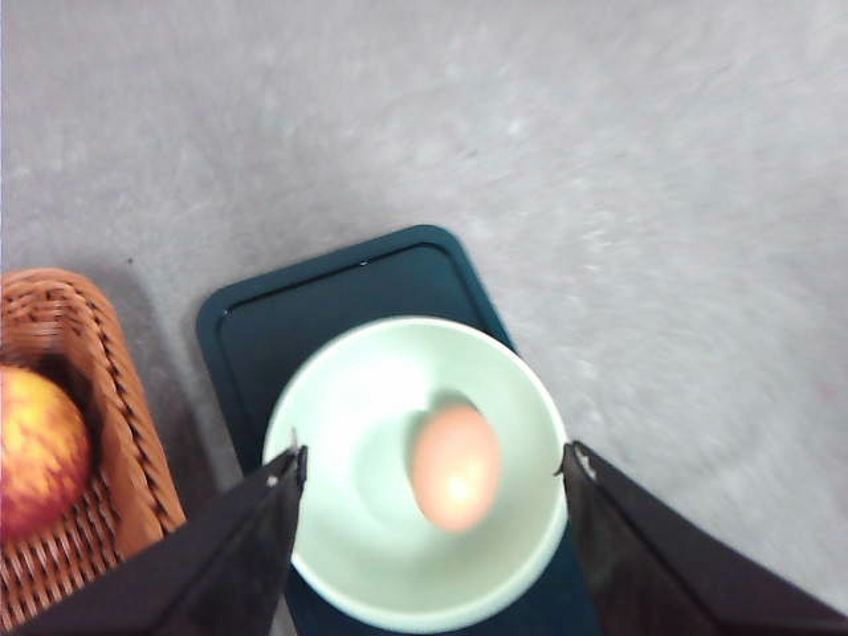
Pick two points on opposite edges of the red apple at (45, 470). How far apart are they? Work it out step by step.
True size: about 6.4 cm
Opposite edges: (45, 379), (45, 528)
Size in the image = 528 - 379 = 149 px
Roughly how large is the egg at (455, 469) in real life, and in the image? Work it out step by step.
True size: about 6.4 cm
Opposite edges: (455, 406), (455, 530)
Size in the image = 530 - 406 = 124 px
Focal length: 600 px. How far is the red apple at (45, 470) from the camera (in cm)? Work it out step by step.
Distance from the camera = focal length * true size / size in the image = 600 * 6.4 / 149 = 25.8 cm
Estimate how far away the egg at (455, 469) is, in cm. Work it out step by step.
Distance from the camera = focal length * true size / size in the image = 600 * 6.4 / 124 = 31.0 cm
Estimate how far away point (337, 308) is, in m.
0.356
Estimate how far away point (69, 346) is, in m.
0.286
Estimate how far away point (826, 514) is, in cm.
35.1
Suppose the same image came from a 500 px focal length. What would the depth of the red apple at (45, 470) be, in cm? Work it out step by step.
Distance from the camera = focal length * true size / size in the image = 500 * 6.4 / 149 = 21.5 cm
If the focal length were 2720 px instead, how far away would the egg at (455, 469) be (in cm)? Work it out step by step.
Distance from the camera = focal length * true size / size in the image = 2720 * 6.4 / 124 = 140.4 cm
